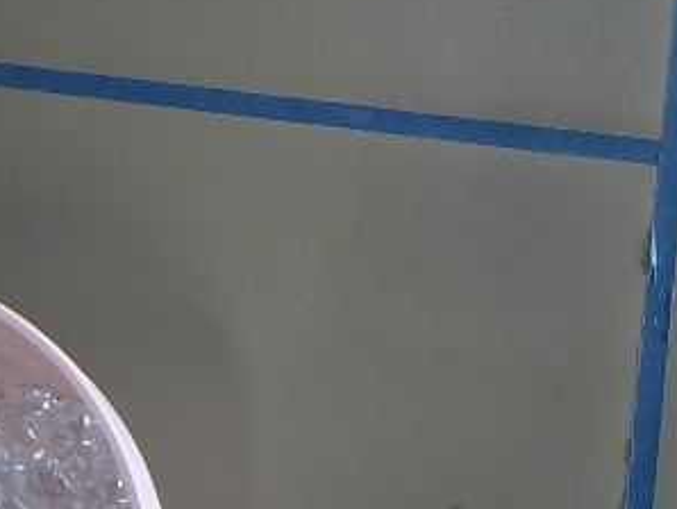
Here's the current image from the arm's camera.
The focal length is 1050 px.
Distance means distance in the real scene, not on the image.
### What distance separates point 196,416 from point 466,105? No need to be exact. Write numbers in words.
fifteen centimetres

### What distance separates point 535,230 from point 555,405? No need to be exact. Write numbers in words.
six centimetres

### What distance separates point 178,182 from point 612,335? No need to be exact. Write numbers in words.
eighteen centimetres

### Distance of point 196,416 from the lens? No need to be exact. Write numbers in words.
forty centimetres

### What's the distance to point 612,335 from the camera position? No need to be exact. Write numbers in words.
thirty-eight centimetres

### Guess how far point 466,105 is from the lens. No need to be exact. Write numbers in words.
forty centimetres

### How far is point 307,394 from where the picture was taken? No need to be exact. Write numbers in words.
thirty-nine centimetres

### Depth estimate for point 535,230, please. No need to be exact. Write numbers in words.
thirty-nine centimetres

